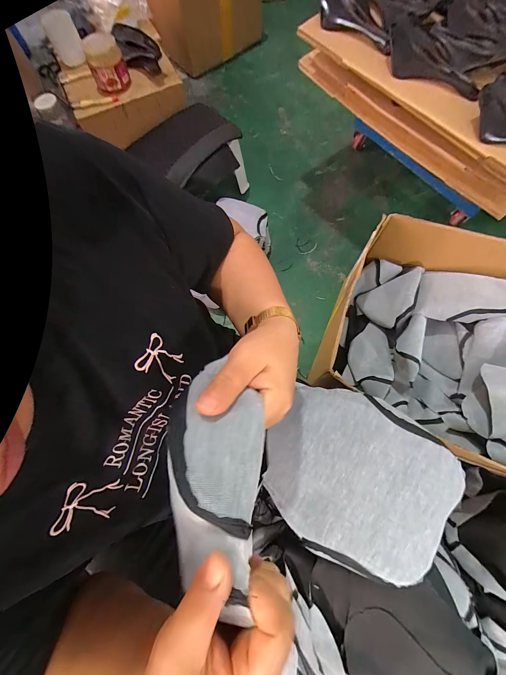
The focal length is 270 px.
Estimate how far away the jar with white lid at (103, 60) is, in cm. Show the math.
Edges: (94, 33), (118, 93)
Real size ≈ 19.6 cm
Apparent size = sqrt((118 - 94)^2 + (93 - 33)^2) = 65 px
Depth = focal length * real size / apparent size = 270 * 19.6 / 65 = 81.4 cm
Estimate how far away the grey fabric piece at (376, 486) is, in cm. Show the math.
Edges: (266, 432), (451, 514)
Real size ≈ 25.6 cm
Apparent size = sqrt((451 - 266)^2 + (514 - 432)^2) = 202 px
Depth = focal length * real size / apparent size = 270 * 25.6 / 202 = 34.2 cm
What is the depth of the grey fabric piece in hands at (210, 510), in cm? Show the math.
Edges: (222, 358), (222, 621)
Real size ≈ 17.1 cm
Apparent size = 621 - 358 = 263 px
Depth = focal length * real size / apparent size = 270 * 17.1 / 263 = 17.6 cm
